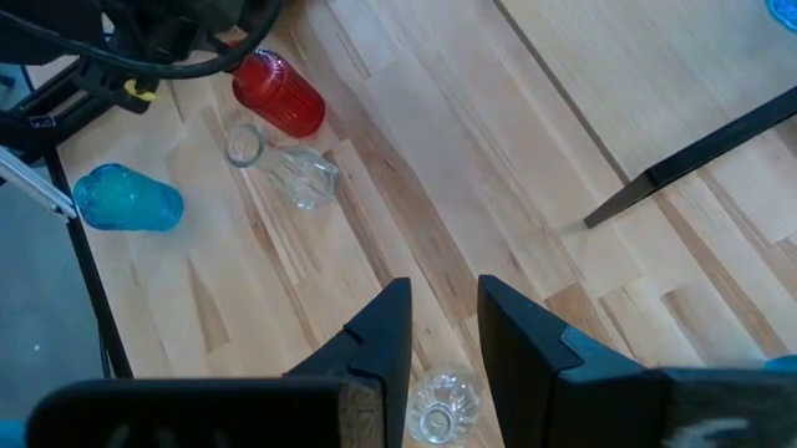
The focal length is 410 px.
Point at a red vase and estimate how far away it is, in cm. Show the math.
Location: (272, 91)
Opposite edges: (261, 117), (298, 73)
Size in pixels = sqrt((298 - 261)**2 + (117 - 73)**2) = 57 px
True size ~ 5.5 cm
Depth = focal length * true size / size in pixels = 410 * 5.5 / 57 = 39.6 cm
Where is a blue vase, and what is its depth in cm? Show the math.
Location: (126, 200)
Opposite edges: (128, 230), (129, 169)
Size in pixels = sqrt((129 - 128)**2 + (230 - 169)**2) = 61 px
True size ~ 6.5 cm
Depth = focal length * true size / size in pixels = 410 * 6.5 / 61 = 43.7 cm
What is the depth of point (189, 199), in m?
0.48
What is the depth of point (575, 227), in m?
0.38
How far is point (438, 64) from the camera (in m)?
0.44
